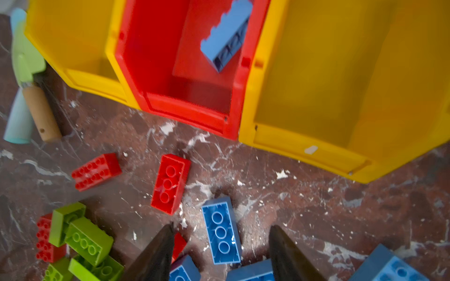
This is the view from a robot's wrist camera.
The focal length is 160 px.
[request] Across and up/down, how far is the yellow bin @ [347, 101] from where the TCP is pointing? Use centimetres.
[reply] Right: 13.7 cm / up: 4.8 cm
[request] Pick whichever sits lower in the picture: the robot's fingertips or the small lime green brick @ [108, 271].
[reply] The small lime green brick @ [108, 271]
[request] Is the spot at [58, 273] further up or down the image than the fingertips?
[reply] Down
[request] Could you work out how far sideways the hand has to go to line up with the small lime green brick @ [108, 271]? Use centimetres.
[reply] Left: 15.8 cm
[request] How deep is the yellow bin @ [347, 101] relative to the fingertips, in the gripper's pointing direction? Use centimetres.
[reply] 10.2 cm
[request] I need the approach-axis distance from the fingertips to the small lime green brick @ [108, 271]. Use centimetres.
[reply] 6.5 cm
